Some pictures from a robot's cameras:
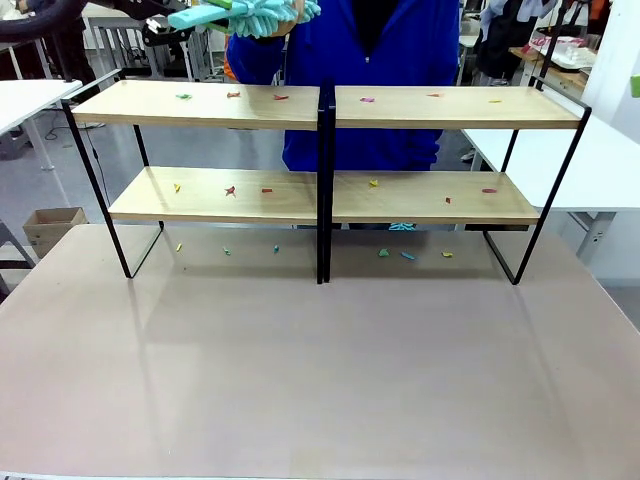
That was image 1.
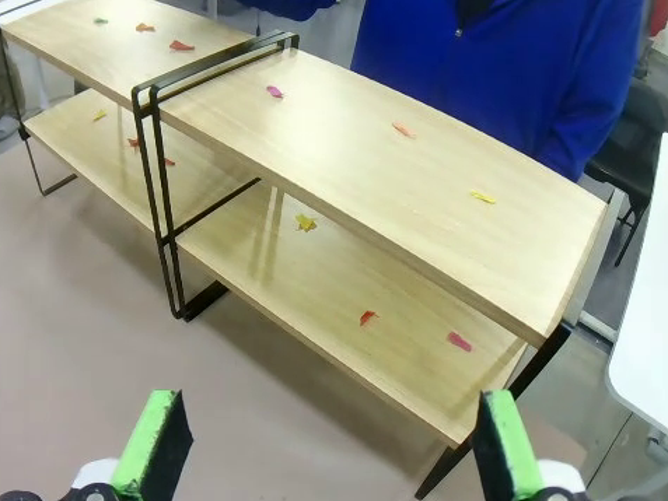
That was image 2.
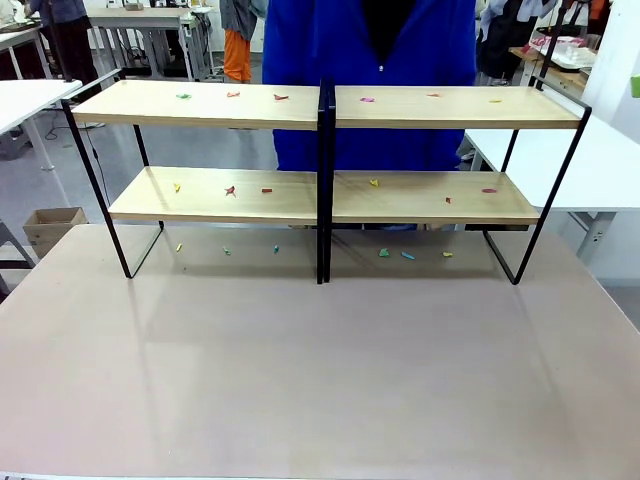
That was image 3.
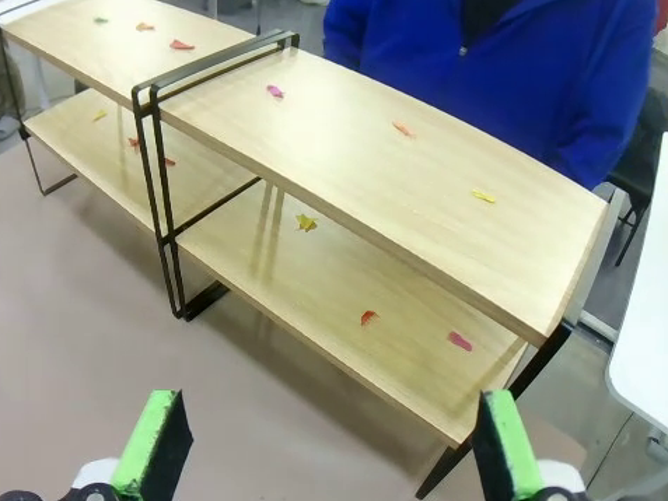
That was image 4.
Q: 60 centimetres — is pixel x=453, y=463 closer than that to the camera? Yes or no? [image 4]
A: Yes.
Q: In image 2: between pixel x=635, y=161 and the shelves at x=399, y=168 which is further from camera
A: Pixel x=635, y=161.
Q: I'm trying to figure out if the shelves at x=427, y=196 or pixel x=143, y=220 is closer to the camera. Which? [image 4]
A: The shelves at x=427, y=196.
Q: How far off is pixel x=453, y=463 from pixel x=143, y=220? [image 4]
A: About 45.3 centimetres.
